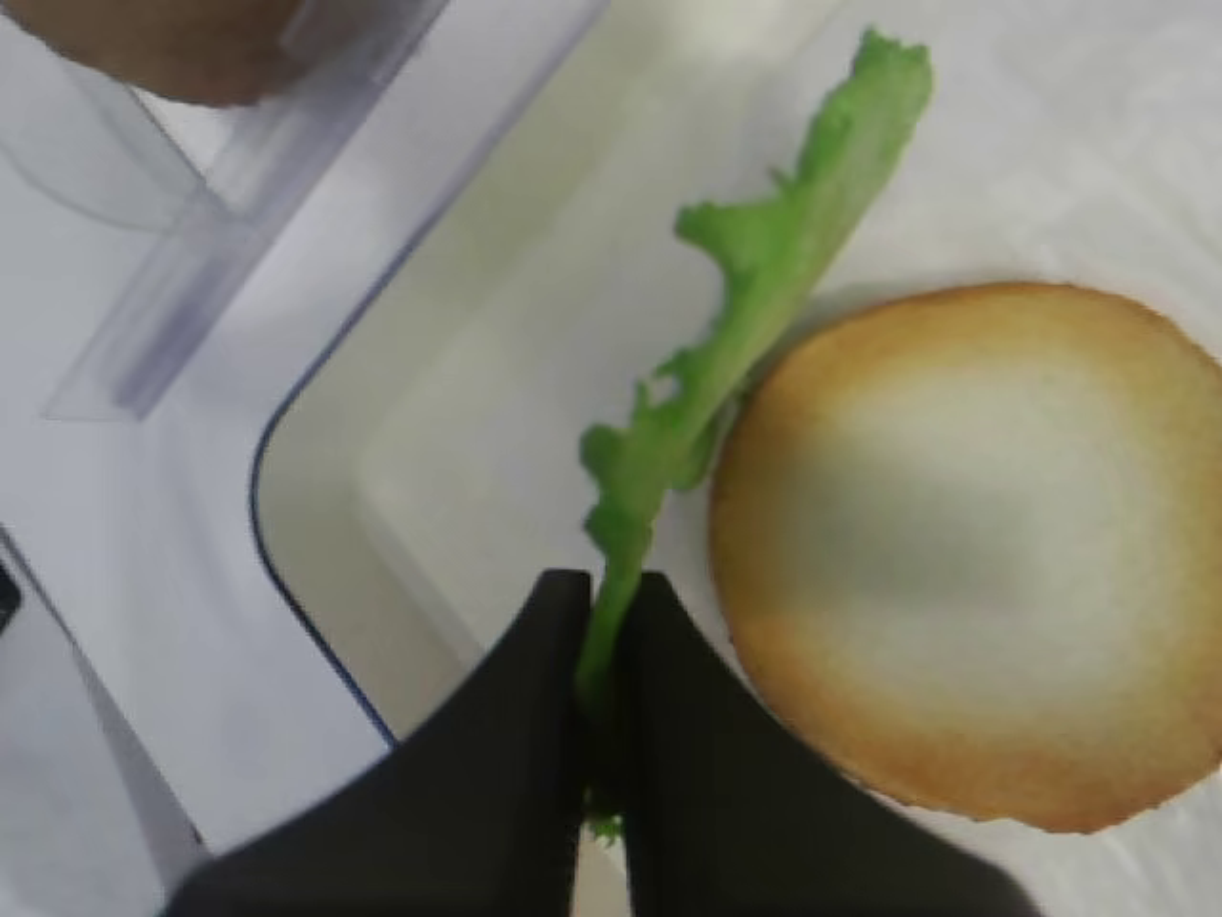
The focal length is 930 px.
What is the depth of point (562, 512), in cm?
21.7
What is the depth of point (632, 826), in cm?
10.3
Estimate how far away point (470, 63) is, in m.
0.229
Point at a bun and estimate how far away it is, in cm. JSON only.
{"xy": [974, 554], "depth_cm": 16.3}
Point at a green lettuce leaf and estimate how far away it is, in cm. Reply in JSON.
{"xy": [764, 308], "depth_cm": 14.0}
